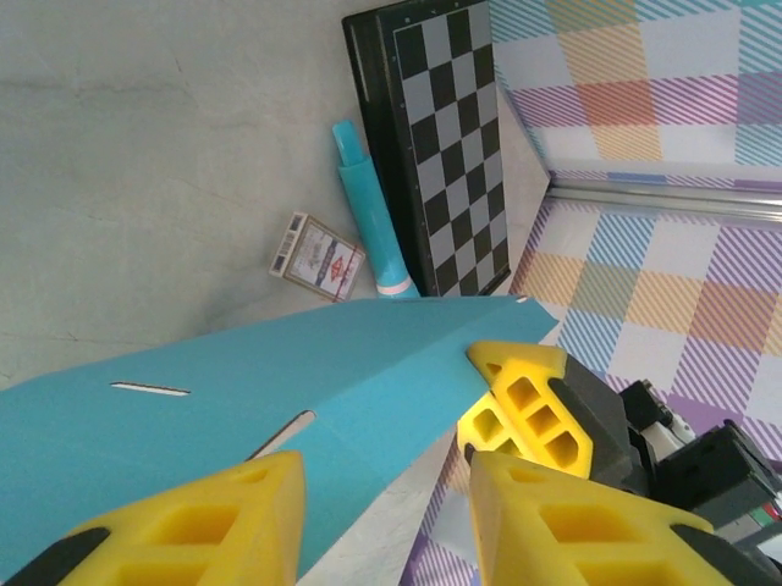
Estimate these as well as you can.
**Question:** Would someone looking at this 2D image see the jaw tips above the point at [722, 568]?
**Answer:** Yes.

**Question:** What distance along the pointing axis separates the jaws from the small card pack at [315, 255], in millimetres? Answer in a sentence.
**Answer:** The approach-axis offset between the TCP and the small card pack at [315, 255] is 331 mm.

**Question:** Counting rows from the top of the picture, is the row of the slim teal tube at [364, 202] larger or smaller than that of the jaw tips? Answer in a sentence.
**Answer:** The row number is smaller for the slim teal tube at [364, 202].

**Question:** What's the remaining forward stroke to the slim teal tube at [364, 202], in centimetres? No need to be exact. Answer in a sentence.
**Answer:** Depth-wise, along the approach, the slim teal tube at [364, 202] lies in front of the fingers by 37 cm.

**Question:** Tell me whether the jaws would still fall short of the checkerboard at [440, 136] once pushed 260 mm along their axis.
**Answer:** yes

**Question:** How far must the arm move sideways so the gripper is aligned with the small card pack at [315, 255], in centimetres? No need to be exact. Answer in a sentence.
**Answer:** Lining my fingers up with the small card pack at [315, 255] takes a sideways move of 6 cm to the left.

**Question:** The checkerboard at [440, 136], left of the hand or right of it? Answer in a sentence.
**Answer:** With the gripper as reference, the checkerboard at [440, 136] sits to the right.

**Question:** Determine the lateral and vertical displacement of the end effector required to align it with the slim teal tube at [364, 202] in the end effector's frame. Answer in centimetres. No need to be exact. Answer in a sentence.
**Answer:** Aligning the claw with the slim teal tube at [364, 202] in the gripper frame takes 2 cm to the left and 5 cm down.

